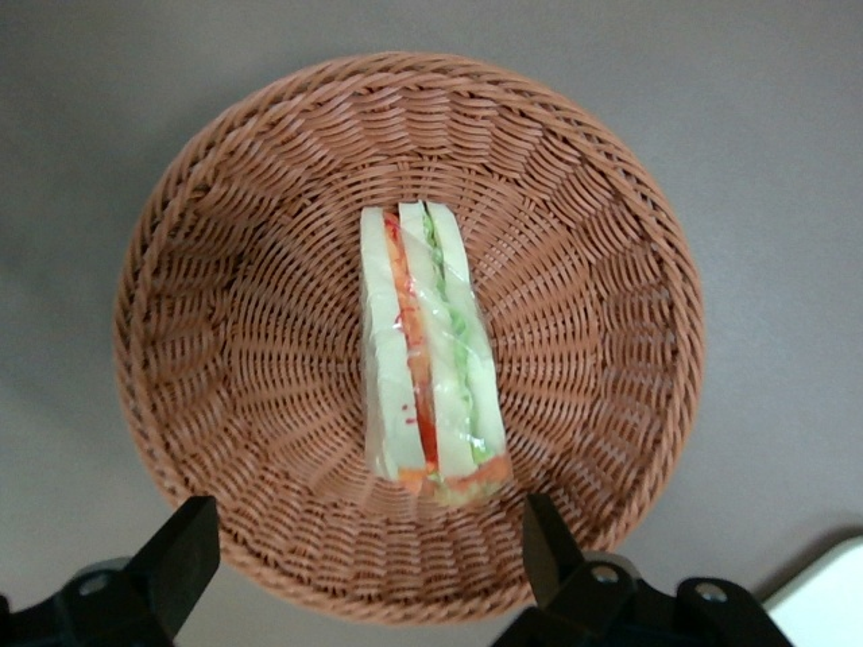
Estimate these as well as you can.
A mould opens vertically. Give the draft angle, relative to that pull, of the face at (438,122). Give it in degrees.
38°

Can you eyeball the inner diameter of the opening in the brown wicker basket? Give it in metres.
0.273 m

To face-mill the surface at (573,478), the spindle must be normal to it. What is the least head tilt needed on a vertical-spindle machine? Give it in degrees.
61°

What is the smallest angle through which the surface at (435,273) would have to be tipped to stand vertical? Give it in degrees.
33°

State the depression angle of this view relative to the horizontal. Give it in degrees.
77°

